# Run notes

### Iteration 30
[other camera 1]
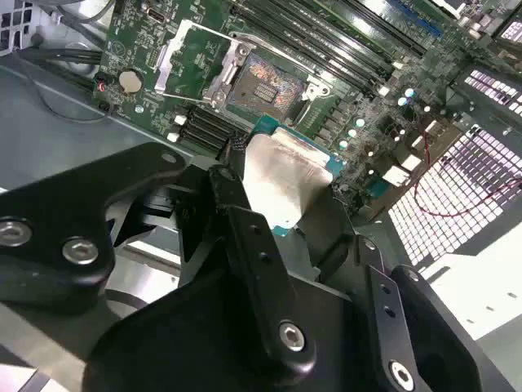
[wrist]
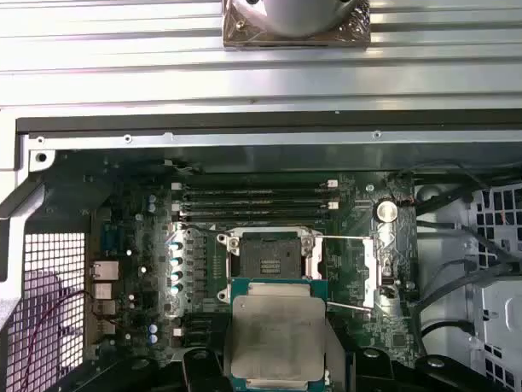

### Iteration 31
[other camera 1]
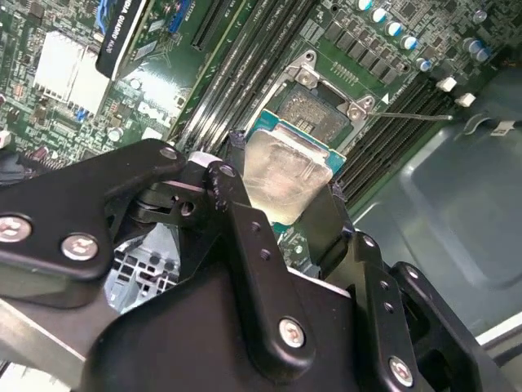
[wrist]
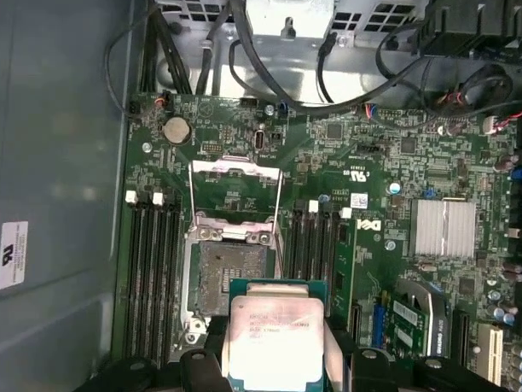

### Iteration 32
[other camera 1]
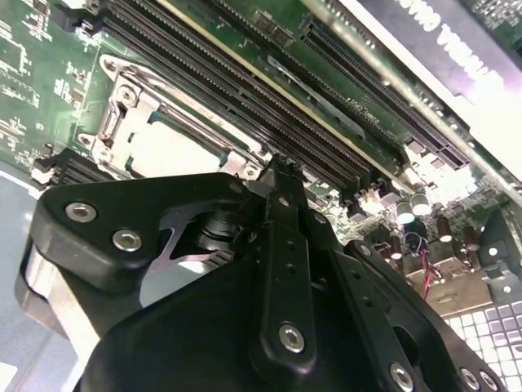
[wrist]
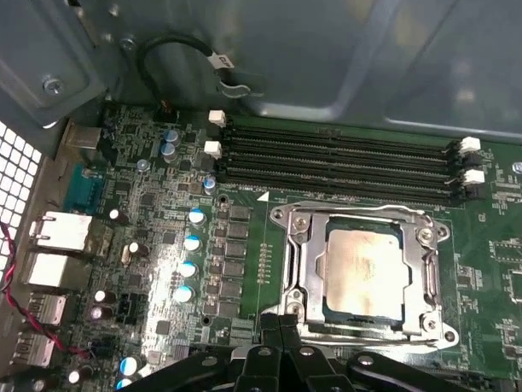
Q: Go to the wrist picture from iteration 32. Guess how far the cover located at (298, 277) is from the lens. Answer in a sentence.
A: The camera sees the cover located at (298, 277) at a depth of 7.0 in.
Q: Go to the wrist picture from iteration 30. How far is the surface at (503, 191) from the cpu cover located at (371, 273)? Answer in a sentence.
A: In the real scene, the surface at (503, 191) and the cpu cover located at (371, 273) are separated by 5.3 in, point to point.
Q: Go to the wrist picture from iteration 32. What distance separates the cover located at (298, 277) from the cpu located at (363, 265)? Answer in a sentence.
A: The real-world distance between the cover located at (298, 277) and the cpu located at (363, 265) is approximately 1.4 in.
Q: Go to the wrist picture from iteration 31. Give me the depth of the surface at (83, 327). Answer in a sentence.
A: The surface at (83, 327) lies at roughly 8.9 in from the camera.
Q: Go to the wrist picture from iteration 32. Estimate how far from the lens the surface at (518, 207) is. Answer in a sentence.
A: From the lens, the surface at (518, 207) is about 7.9 in away.
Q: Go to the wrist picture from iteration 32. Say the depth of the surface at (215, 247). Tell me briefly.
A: The surface at (215, 247) sits 7.2 in from the camera.
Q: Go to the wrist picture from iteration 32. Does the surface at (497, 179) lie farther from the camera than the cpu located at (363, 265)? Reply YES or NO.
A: YES
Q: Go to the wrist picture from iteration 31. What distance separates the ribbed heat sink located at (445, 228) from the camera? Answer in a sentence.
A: Judging by eye, the ribbed heat sink located at (445, 228) is 9.9 in from the camera.
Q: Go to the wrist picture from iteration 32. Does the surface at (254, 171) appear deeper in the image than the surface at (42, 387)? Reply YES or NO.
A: YES
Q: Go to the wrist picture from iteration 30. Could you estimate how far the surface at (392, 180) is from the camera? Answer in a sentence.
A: From where the picture was taken, the surface at (392, 180) is about 13.1 in away.
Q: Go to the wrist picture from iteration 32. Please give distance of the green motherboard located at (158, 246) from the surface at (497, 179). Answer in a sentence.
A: From the green motherboard located at (158, 246) to the surface at (497, 179) it is 8.0 in.
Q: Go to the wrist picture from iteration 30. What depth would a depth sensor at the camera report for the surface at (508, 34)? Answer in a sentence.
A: The camera is separated from the surface at (508, 34) by 14.3 in.
